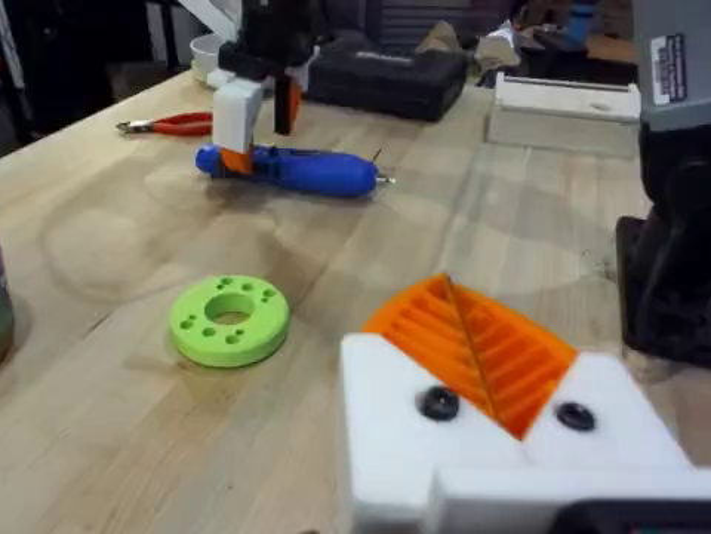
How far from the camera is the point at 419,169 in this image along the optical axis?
66.4cm

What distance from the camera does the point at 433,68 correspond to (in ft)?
2.63

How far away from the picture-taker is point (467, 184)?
637 millimetres

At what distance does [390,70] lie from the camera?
79.2cm

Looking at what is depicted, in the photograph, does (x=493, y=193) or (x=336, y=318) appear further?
(x=493, y=193)

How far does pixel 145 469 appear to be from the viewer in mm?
310

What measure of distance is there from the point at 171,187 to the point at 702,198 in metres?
0.49

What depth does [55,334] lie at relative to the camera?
396 millimetres

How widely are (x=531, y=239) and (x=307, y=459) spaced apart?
33.3cm

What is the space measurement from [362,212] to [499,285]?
0.17m

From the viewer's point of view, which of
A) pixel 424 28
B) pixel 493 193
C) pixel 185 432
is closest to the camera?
pixel 185 432

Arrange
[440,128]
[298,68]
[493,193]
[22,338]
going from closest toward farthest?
[22,338]
[298,68]
[493,193]
[440,128]

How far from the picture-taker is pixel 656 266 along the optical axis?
17.12 inches

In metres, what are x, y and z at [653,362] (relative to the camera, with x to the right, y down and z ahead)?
(0.221, 0.071, 0.418)

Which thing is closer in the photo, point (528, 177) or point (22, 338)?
point (22, 338)

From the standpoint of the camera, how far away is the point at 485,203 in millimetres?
602

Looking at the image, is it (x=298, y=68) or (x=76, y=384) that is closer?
(x=76, y=384)

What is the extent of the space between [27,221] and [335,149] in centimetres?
36.9

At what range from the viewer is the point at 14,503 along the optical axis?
0.29 metres

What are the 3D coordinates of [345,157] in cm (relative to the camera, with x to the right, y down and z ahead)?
(-1.1, -11.6, 57.6)

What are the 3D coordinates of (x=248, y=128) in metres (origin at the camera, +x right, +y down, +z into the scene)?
(-0.102, -0.132, 0.508)

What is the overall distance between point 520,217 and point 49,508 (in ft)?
1.60

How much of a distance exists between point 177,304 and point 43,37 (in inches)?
80.97
